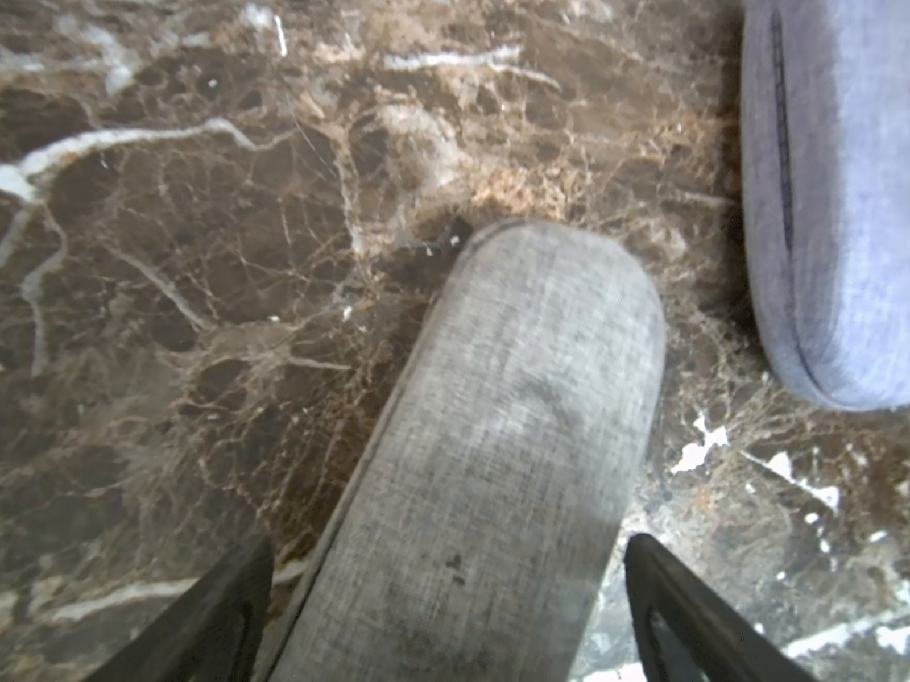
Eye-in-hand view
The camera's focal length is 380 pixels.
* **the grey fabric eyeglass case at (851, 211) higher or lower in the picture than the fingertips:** higher
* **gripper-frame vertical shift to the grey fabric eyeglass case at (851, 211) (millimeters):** 70 up
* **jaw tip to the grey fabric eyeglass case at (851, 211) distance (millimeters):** 138
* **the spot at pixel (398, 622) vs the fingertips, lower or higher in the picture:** lower
